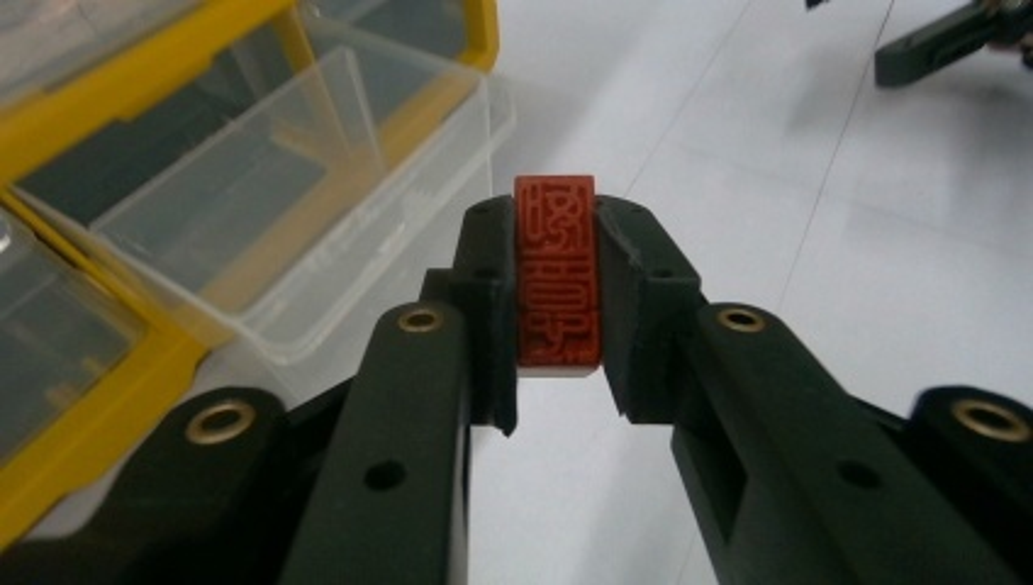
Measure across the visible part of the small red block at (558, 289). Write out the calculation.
Actual size ≈ 4.2 cm
Opposite edges: (555, 175), (561, 372)
Apparent size = √((561 − 555)² + (372 − 175)²) = 197 px
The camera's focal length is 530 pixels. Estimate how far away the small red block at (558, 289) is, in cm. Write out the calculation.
Depth = focal length × actual size ÷ apparent size = 530 × 4.2 ÷ 197 = 11.3 cm
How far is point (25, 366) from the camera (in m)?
0.182
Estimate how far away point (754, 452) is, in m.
0.061
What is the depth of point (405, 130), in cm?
23.0
